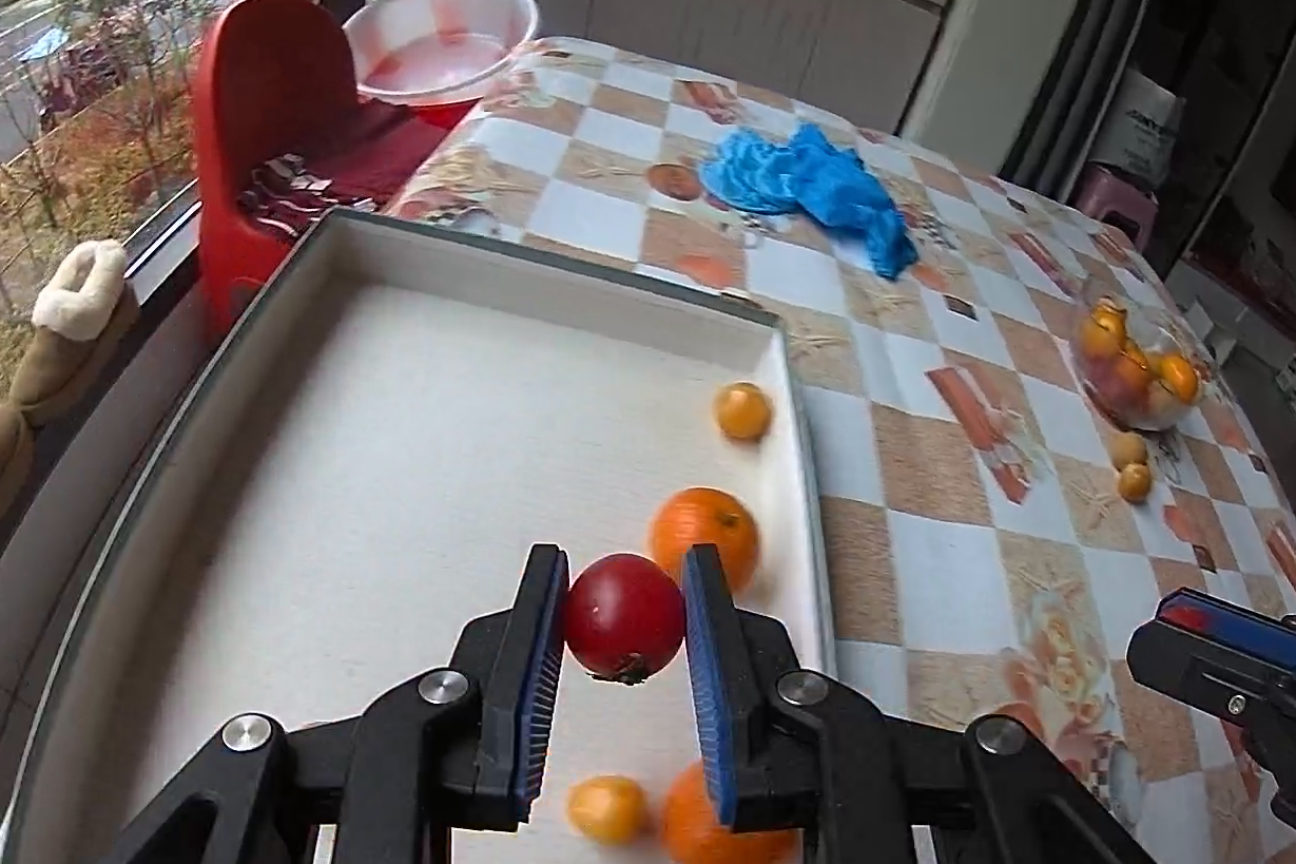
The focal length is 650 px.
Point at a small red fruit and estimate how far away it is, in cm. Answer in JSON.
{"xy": [621, 606], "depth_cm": 10.2}
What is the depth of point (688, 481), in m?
0.25
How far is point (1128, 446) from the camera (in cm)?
31.2
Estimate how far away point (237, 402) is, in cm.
20.5
